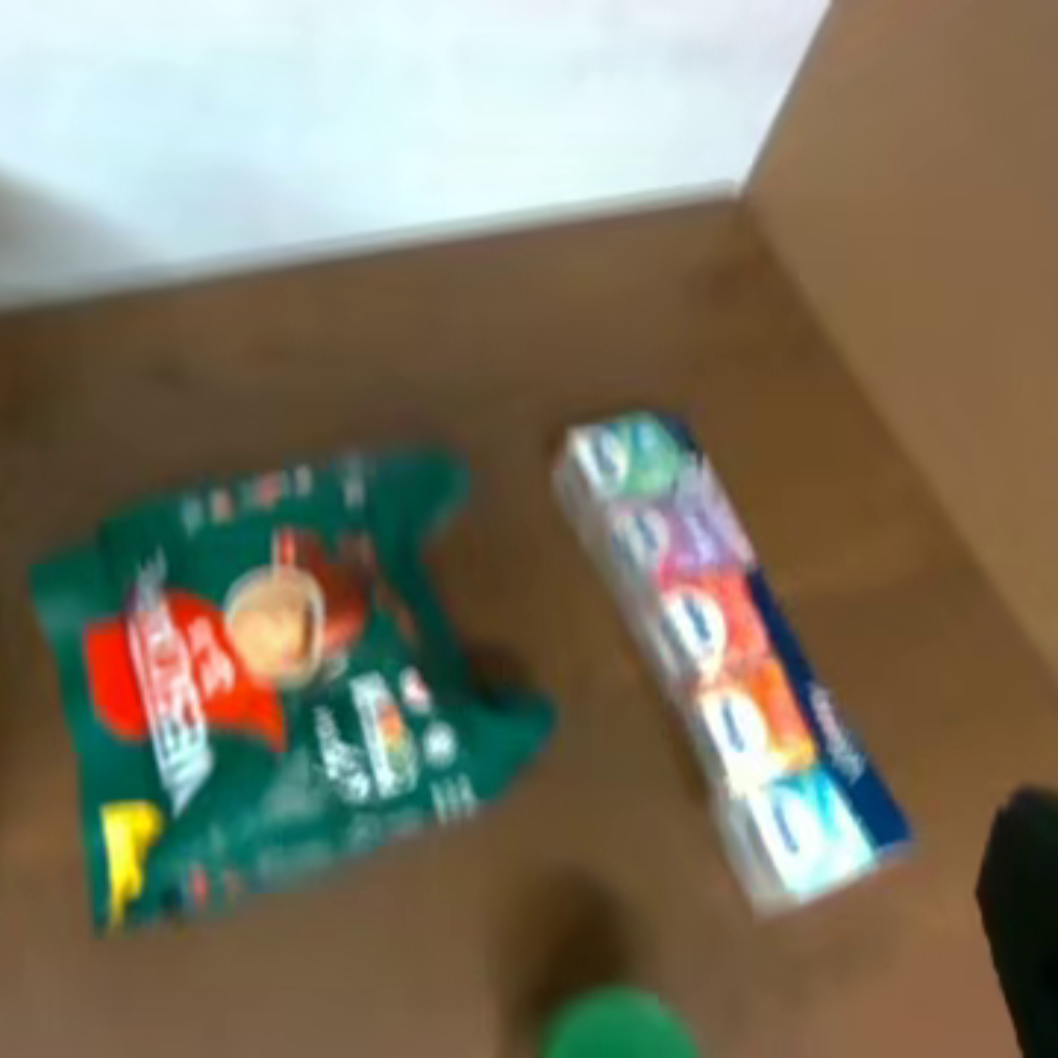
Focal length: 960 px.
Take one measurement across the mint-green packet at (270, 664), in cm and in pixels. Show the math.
True size ≈ 18.9 cm
Opposite edges: (208, 486), (338, 858)
Apparent size = √((338 - 208)² + (858 - 486)²) = 394 px
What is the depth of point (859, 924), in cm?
48.3
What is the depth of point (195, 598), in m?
0.455
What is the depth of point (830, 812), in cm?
45.2
